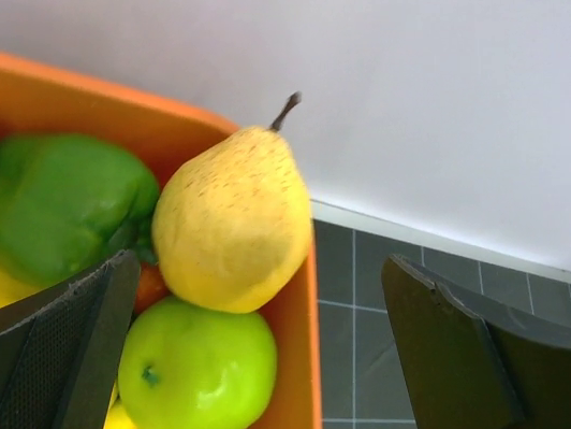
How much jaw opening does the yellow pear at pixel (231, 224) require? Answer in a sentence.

The yellow pear at pixel (231, 224) is approximately 70 mm in width.

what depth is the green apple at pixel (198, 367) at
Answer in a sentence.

Seen from the camera, the green apple at pixel (198, 367) lies at a depth of 187 mm.

